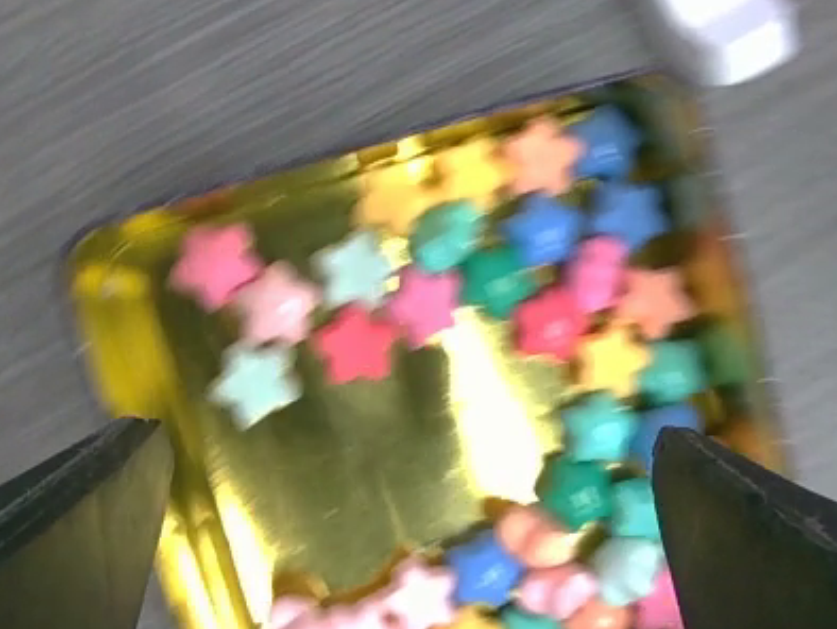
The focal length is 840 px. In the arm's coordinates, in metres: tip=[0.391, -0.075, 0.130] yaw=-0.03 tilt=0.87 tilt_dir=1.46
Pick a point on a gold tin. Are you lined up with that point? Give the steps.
Gold tin: at (362, 483)
Spot straight below the gripper: (379, 395)
Offset right in the image: about -0.005 m
Offset up in the image: about -0.026 m
Image right, in the arm's axes = (cos(yaw), sin(yaw)) = (cos(-0.03), sin(-0.03)) = (1.000, -0.030)
Image up, in the arm's axes = (-sin(yaw), cos(yaw)) = (0.030, 1.000)
Move = offset right * image right + offset up * image up = -0.005 * (1.000, -0.030) + (-0.026) * (0.030, 1.000) = (-0.006, -0.026) m
Target = tip + move = (0.391, -0.075) + (-0.006, -0.026) = (0.385, -0.101) m
Distance to move = sqrt((-0.006)^2 + (-0.026)^2) = 0.027 m
Lined up (within 0.02 m)? 0.027 >= 0.02, so no
